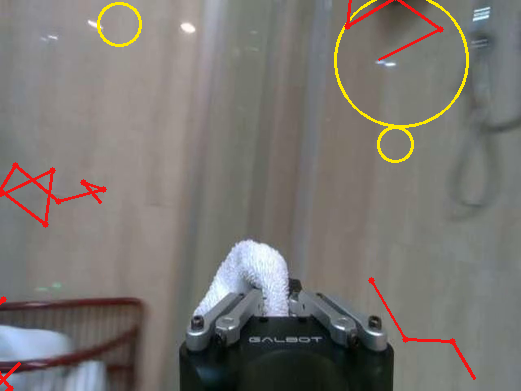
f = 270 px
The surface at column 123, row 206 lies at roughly 24.6 inches from the camera.
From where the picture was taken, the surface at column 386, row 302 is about 34.5 inches away.
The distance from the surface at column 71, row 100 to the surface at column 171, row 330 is 17.7 inches.
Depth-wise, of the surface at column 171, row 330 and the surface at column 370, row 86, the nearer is the surface at column 171, row 330.
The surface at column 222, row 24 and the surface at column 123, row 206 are 16.8 inches apart.
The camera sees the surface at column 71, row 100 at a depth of 22.5 inches.
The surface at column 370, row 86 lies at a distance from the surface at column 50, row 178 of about 38.6 inches.
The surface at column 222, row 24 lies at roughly 27.0 inches from the camera.
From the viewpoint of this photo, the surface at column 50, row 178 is 22.2 inches away.
